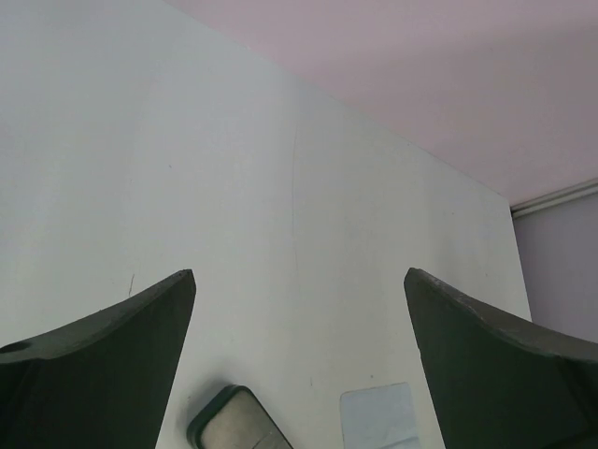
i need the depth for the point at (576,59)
550 mm
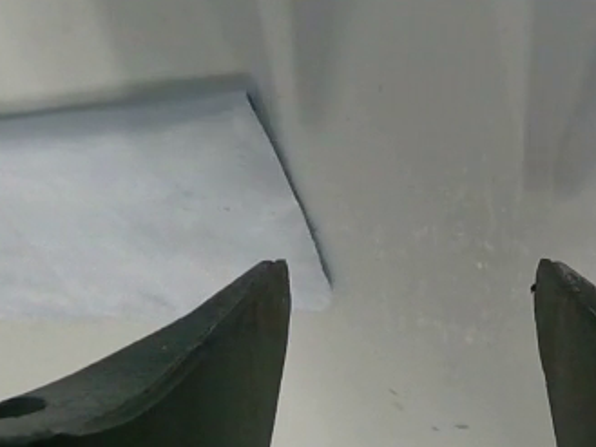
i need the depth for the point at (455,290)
177 mm
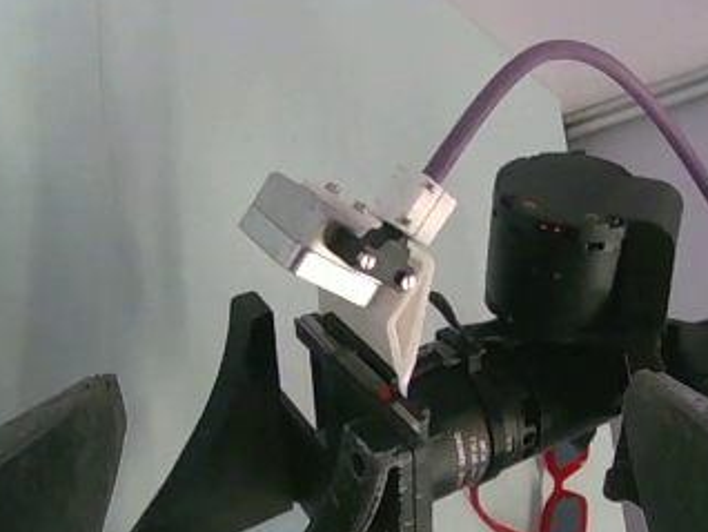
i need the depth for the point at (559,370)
341 mm
